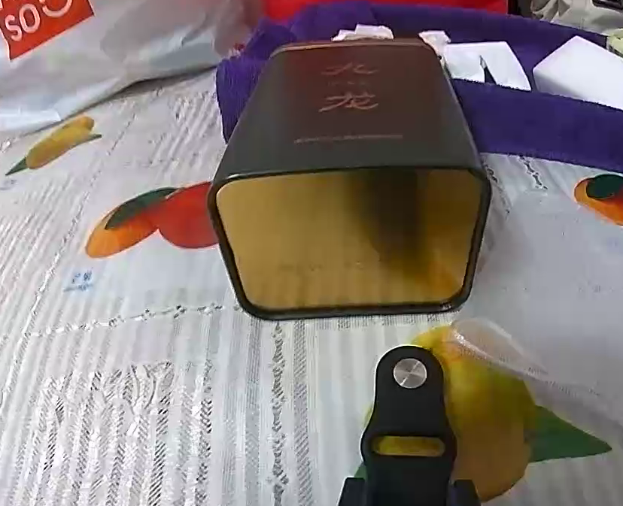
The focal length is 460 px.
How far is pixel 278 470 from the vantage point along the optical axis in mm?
123

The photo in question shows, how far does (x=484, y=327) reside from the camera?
151mm

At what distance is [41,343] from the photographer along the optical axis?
0.574 feet

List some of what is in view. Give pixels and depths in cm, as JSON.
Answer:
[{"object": "translucent white drawstring pouch", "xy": [594, 307], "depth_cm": 15.4}, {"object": "black rubber strap", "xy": [408, 427], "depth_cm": 12.3}, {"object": "dark tin", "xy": [350, 193], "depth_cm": 12.7}]

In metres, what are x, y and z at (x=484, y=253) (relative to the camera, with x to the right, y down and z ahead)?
(0.069, -0.001, 0.179)

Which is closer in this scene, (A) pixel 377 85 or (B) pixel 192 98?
(A) pixel 377 85

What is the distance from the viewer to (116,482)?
0.413 ft

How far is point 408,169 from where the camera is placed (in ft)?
0.397

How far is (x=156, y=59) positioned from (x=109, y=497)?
32.7 cm

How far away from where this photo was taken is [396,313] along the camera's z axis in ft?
0.527

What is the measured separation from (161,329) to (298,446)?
0.242ft

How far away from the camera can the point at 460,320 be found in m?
0.155

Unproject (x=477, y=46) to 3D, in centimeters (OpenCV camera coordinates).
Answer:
(10.2, -14.8, 28.1)

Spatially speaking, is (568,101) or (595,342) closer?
(595,342)

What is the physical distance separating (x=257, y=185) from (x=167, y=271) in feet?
0.278

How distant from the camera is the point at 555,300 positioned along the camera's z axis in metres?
0.158

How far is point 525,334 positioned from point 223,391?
0.106 metres

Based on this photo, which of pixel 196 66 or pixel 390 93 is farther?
pixel 196 66
